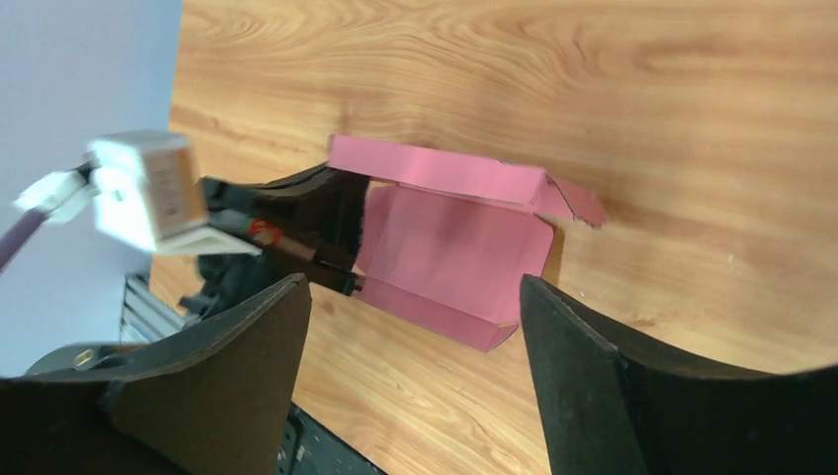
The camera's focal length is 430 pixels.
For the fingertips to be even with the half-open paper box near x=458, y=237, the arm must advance 12 centimeters.
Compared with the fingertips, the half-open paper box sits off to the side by 4 centimeters right.
